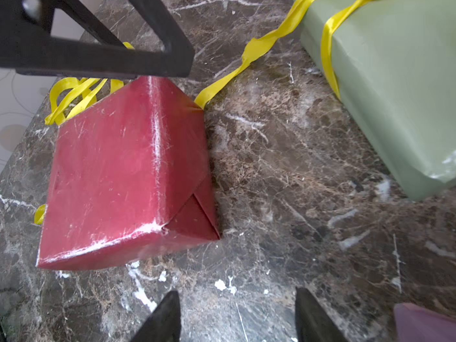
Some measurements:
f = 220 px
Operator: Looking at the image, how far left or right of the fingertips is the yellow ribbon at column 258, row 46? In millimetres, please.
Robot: right: 21
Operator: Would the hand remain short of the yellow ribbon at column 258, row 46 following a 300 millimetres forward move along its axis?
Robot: nope
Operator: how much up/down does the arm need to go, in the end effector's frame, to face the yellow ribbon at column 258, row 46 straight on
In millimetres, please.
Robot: up: 100
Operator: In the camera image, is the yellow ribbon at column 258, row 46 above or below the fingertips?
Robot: above
